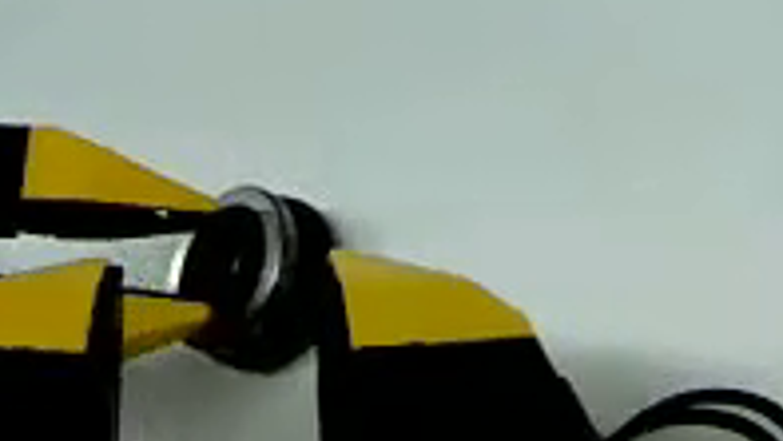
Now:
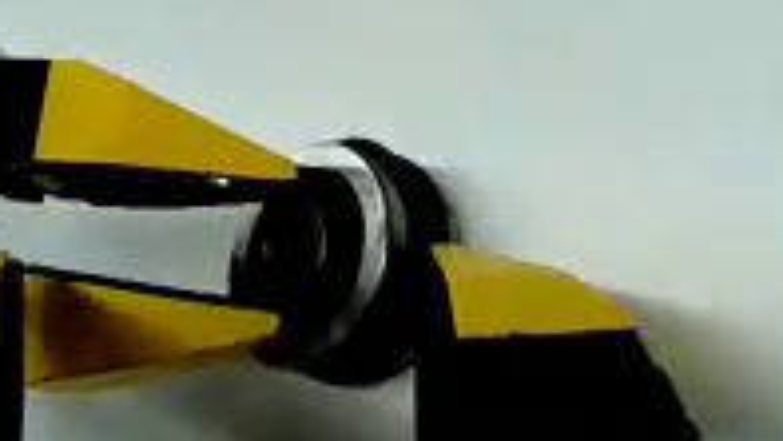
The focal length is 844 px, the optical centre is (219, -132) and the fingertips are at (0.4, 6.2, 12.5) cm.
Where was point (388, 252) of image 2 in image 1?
[282, 270]
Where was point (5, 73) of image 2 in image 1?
out of view
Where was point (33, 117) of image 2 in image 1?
[20, 167]
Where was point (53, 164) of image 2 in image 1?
[38, 202]
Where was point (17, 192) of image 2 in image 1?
out of view
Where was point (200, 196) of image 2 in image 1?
[142, 227]
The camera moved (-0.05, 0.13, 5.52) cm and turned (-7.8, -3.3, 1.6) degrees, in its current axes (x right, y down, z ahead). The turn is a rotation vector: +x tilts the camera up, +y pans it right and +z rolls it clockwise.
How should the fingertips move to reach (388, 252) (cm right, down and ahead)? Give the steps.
Match in image 1: (282, 270)
Lens distortion: large, but it has little effect on this depth
Without the rotation = (282, 270) rotated by (7.8, 3.3, -1.6) degrees = (336, 136)
Parallax in y = 136 - 252 = -116 px
Pixels from centre = 136 - (-132) = 268 px
Depth = (focal length * move down - pixels from centre * move ahead) / parallax = (844 * 0.13 - 268 * 5.52) / (-116) = (109.72 - 1479.36) / (-116) = -1369.64 / (-116) = 11.8 cm
Right of the camera ~ 2.6 cm
Down from the camera ~ 5.9 cm
From the fingertips = (right, down, depth) - fingertips = (2.6, 5.9, 11.8) - (0.4, 6.2, 12.5) = (2.2, -0.3, -0.7) cm
Between the fingers? maybe
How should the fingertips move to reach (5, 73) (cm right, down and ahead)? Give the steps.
Match in image 1: out of view, so can't triangulate
Depth ~ 15.4 cm
Right of the camera ~ -4.1 cm
Down from the camera ~ 3.9 cm
From the fingertips = (right, down, depth) - fingertips = (-4.1, 3.9, 15.4) - (0.4, 6.2, 12.5) = (-4.5, -2.3, 2.9) cm
Between the fingers? no
